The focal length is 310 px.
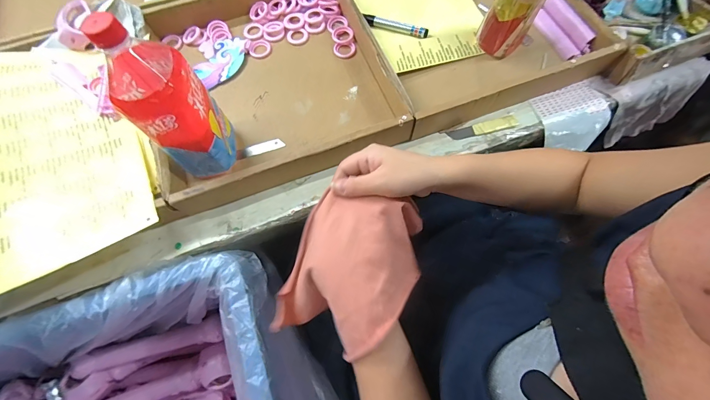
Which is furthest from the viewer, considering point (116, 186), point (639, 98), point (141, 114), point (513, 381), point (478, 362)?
point (639, 98)

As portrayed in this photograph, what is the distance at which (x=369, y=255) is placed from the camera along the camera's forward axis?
31.8cm

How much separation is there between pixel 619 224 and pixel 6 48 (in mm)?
860

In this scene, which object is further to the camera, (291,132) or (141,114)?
(291,132)

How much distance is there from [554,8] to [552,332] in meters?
0.560

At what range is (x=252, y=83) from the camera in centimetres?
52.0

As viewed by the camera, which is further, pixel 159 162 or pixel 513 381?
pixel 159 162

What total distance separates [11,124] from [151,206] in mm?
263

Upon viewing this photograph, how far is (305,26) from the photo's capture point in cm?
55.4

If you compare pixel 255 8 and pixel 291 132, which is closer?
pixel 291 132

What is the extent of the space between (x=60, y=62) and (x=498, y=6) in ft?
2.214

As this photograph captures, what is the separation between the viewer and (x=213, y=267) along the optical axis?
38.7 centimetres

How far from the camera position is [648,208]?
0.232 m

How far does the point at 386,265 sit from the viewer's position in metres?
0.325

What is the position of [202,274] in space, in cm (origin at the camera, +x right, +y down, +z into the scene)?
(-19.3, 9.3, 38.7)

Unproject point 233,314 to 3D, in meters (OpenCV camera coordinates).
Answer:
(-0.146, 0.138, 0.370)

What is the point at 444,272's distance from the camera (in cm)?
45.2

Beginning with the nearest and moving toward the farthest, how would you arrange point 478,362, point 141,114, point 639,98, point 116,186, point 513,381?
point 513,381, point 478,362, point 141,114, point 116,186, point 639,98

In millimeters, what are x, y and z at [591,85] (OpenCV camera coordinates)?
(382, -184, 496)

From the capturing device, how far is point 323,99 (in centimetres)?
50.0

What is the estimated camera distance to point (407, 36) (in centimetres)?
52.9

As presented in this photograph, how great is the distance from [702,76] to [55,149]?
3.239 ft

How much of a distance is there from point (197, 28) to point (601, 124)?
70.0cm
